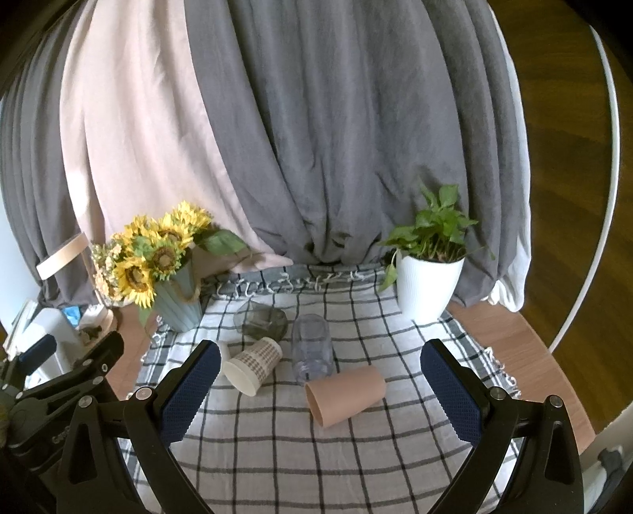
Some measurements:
The 3D distance between the point at (160, 399) and the checked cloth located at (276, 454) comes to 30.2 centimeters.
The distance from the point at (335, 412) to the point at (187, 210) is 46.1 centimeters.
In camera coordinates, the checked cloth located at (276, 454) has a depth of 27.0 centimeters.
The depth of the point at (229, 128) is 41.3 centimeters.
